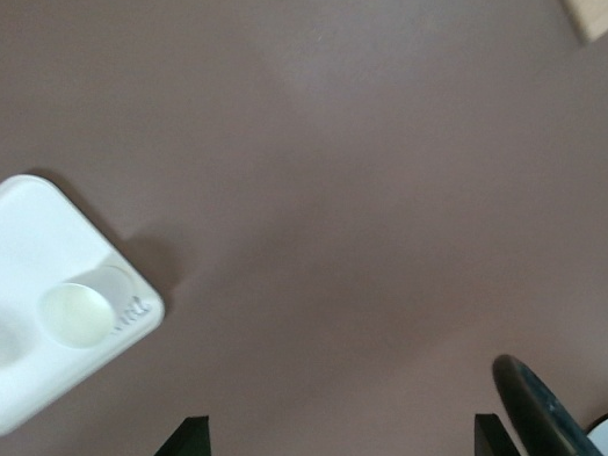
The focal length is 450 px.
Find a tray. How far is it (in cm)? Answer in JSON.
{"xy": [33, 374], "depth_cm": 55.6}
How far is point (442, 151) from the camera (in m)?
0.52
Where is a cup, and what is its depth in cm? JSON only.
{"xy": [79, 312], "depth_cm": 50.5}
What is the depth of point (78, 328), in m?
0.48
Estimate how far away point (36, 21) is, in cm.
44.1
